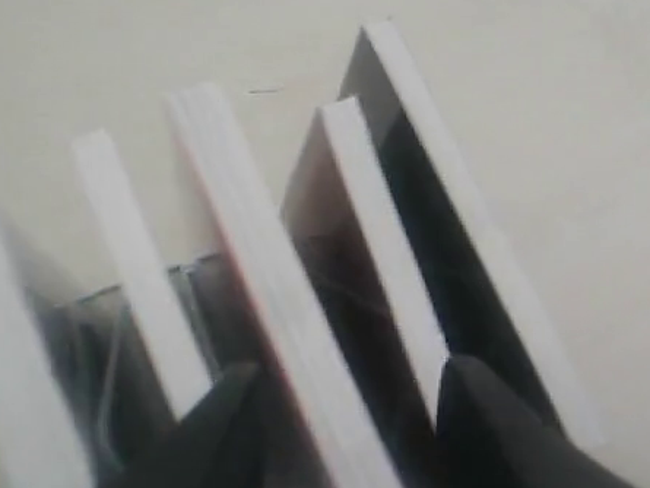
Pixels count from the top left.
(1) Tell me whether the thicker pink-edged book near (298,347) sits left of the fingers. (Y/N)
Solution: Y.
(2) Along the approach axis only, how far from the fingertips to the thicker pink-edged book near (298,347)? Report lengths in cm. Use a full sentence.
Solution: In the pointing direction, the distance still to close between the jaws and the thicker pink-edged book near (298,347) is 7.0 centimetres.
